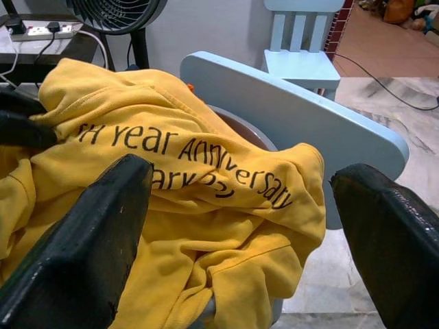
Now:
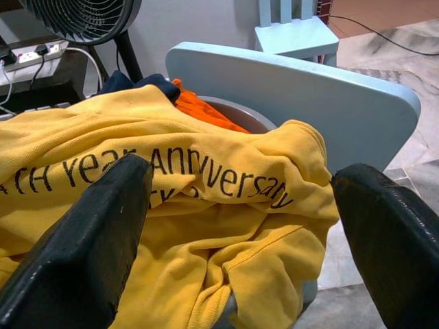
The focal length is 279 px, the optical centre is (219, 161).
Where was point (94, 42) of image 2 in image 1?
[112, 32]
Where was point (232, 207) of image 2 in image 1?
[227, 214]
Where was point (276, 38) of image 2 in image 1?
[283, 63]
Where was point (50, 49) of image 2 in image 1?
[62, 28]
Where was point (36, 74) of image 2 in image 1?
[43, 49]
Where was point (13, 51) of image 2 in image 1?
[24, 22]
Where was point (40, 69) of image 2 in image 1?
[48, 45]
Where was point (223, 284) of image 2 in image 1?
[205, 286]
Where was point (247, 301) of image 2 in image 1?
[225, 306]
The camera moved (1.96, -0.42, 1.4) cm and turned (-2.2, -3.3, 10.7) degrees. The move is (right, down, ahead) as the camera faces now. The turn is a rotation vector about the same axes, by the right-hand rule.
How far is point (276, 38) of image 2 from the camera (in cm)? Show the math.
In image 1: (283, 63)
Lens distortion: small
Without the rotation = (283, 63) rotated by (2.2, 3.3, -10.7) degrees = (280, 37)
Parallax in x = 280 - 276 = 4 px, too small to triangulate
Estimated depth ≈ 118.0 cm
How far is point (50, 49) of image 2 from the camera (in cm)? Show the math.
In image 1: (62, 28)
Lens distortion: small
Without the rotation = (62, 28) rotated by (2.2, 3.3, -10.7) degrees = (58, 49)
Parallax in x = 58 - 50 = 8 px, too small to triangulate
Estimated depth ≈ 100.0 cm
